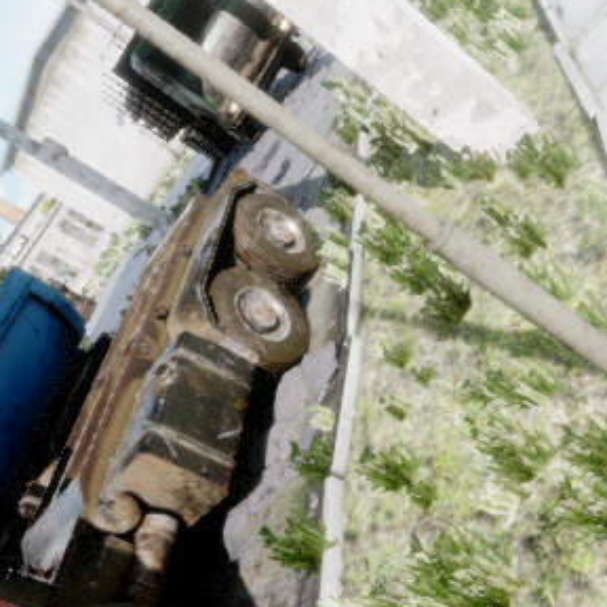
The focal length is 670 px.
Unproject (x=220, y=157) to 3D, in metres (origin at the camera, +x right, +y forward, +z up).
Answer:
(-2.78, 23.84, 5.02)

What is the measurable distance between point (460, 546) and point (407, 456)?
3.65 ft

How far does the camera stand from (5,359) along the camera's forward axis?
36.2 ft

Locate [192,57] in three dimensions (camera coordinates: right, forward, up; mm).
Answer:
(-418, 2699, 948)

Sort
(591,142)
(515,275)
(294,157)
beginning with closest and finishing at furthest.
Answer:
(515,275) < (591,142) < (294,157)

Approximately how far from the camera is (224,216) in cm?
801

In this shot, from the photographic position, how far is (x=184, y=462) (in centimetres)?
538

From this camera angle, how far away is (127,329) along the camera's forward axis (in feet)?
26.2

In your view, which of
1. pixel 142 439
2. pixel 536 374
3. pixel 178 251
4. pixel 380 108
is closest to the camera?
pixel 536 374

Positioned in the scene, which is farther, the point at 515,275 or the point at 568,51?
the point at 568,51

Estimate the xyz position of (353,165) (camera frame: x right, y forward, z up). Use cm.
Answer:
(23, 293, 59)

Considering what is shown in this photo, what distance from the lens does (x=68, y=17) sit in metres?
35.7

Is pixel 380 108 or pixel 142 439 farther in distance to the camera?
pixel 380 108

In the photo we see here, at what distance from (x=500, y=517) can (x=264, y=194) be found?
6020 millimetres

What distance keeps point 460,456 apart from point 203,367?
8.78ft

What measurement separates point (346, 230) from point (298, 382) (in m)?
2.31

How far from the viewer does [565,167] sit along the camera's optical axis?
15.9 ft

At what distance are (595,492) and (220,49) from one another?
50.4ft

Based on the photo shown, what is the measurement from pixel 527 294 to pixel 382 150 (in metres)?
5.29

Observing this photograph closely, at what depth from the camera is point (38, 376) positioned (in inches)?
452

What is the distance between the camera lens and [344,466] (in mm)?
5425

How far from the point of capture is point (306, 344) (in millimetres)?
7551

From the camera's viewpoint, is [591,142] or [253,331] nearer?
[591,142]
